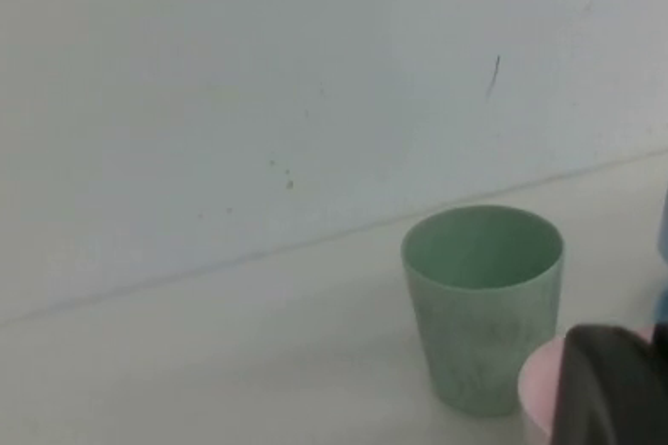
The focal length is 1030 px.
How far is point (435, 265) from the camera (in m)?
0.546
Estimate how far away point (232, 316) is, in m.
0.648
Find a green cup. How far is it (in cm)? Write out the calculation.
Location: (483, 263)
Edge pixels: (483, 207), (483, 415)
Size in the image = 415 - 207 = 208 px
True size: about 10.7 cm
Distance = focal length * true size / size in the image = 1030 * 10.7 / 208 = 53.0 cm
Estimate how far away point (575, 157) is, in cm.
73.6
